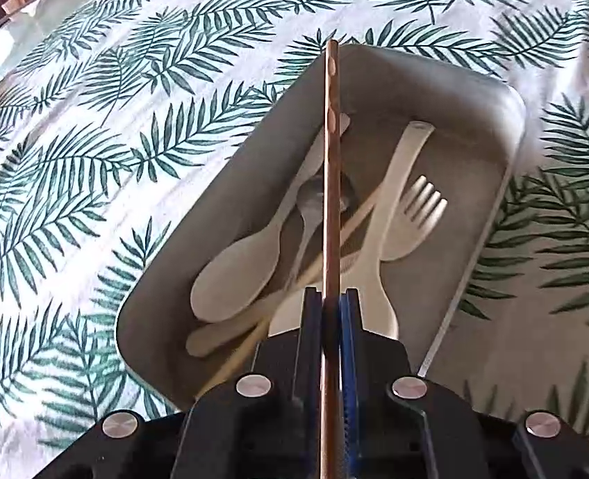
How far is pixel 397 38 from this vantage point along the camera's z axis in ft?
1.008

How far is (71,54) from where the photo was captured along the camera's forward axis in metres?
0.419

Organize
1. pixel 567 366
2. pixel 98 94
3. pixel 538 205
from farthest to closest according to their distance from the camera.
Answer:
1. pixel 98 94
2. pixel 538 205
3. pixel 567 366

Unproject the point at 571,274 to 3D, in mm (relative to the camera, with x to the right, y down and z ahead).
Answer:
(144, 21, 189)

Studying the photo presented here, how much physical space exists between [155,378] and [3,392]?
0.143 meters

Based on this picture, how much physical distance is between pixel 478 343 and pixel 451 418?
5.07 inches

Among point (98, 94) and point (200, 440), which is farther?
point (98, 94)

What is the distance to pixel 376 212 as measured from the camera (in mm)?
219

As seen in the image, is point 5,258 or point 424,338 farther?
point 5,258

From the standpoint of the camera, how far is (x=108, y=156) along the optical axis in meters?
0.307

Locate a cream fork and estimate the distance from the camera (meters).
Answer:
(413,215), 0.209 meters

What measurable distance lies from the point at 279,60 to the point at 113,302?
0.220m

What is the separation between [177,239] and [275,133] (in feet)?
0.255

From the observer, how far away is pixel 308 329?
10.7cm

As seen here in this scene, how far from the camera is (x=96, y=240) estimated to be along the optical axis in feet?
0.878

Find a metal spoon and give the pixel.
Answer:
(316,198)

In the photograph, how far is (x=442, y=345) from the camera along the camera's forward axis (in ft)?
0.624

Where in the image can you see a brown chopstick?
(331, 160)

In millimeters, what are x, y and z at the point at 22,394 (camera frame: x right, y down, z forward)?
(-175, 102, 221)

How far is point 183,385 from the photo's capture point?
7.90 inches

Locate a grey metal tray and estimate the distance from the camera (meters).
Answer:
(500, 160), 0.222 meters
